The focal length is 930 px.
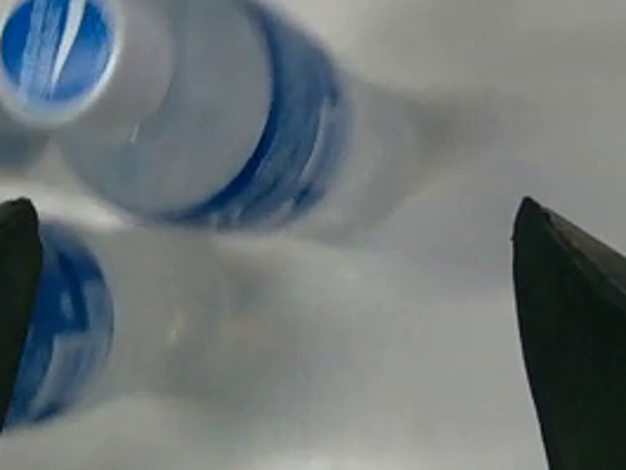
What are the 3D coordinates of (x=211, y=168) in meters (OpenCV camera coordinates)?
(-0.023, -0.015, 0.208)

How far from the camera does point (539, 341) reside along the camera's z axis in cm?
13.6

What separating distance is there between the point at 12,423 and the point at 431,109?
19.0 centimetres

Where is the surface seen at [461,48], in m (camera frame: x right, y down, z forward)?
(0.058, -0.073, 0.357)

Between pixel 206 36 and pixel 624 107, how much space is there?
7.80 inches

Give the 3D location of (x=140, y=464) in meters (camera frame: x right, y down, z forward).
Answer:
(-0.070, 0.092, 0.391)

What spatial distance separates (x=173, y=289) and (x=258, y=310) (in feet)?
0.125

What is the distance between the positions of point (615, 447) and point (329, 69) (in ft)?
0.526

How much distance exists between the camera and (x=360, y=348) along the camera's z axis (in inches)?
14.39

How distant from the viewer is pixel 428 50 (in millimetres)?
360

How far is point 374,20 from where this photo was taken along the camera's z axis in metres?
0.367

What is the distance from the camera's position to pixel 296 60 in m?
0.220

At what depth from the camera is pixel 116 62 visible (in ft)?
0.557

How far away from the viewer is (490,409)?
0.351 metres

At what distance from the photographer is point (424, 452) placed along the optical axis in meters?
0.358

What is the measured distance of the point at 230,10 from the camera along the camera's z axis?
0.673 ft
